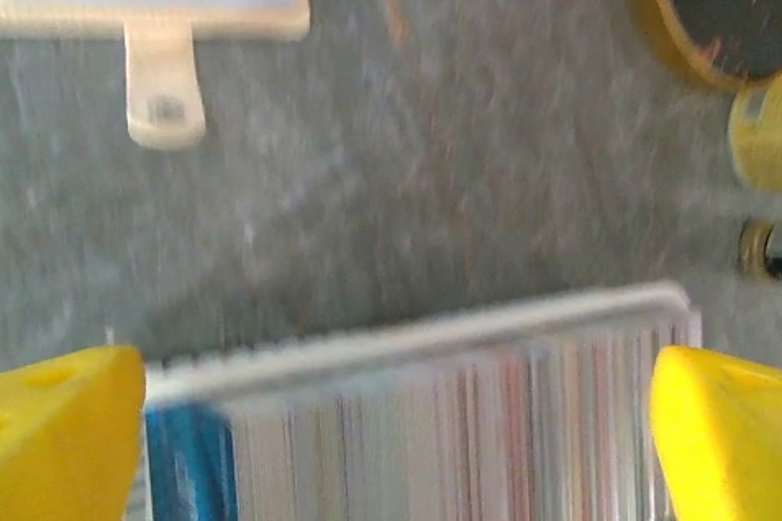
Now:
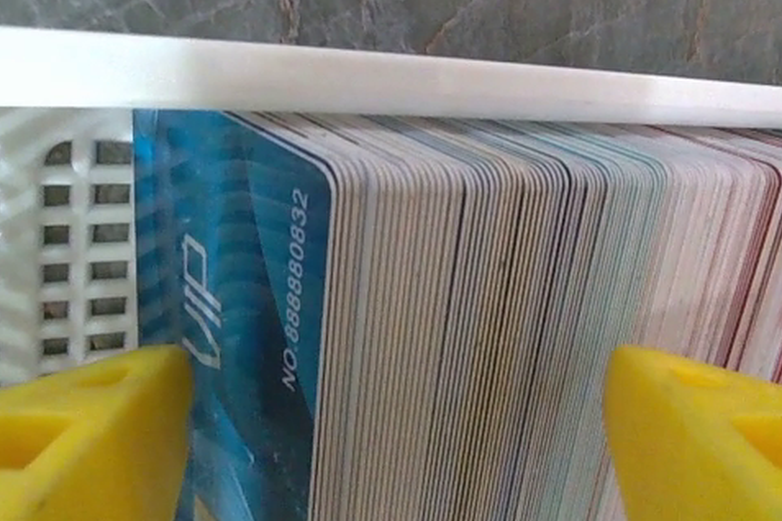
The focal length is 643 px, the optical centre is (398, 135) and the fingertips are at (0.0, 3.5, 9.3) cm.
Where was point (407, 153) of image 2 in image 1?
[265, 402]
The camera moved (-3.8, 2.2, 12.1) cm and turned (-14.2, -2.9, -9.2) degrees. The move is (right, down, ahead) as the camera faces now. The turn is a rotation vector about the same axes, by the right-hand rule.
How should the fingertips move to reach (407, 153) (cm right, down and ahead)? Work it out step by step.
In image 1: (265, 402)
Lens distortion: small
With the camera's turn undone = (265, 402) rotated by (14.2, 2.9, 9.2) degrees = (280, 208)
Disparity in x = 280 - 407 = -127 px
Pixels from centre = 280 - 398 = -118 px
Depth = (focal length * move right - pixels from centre * move ahead) / disparity = (643 * (-3.8) - (-118) * 12.1) / (-127) = (-2443.4 - (-1427.8)) / (-127) = -1015.6 / (-127) = 8.0 cm
Right of the camera = (x - centre x) * depth / focal length = (407 - 398) * 8.0 / 643 = 0.1 cm
Down from the camera = (y - centre y) * depth / focal length = (153 - 135) * 8.0 / 643 = 0.2 cm
Offset = (right, down, depth) - fingertips = (0.1, 0.2, 8.0) - (0.0, 3.5, 9.3) = (0.1, -3.3, -1.3) cm
If I closed now, would that point be between the fingertips? no
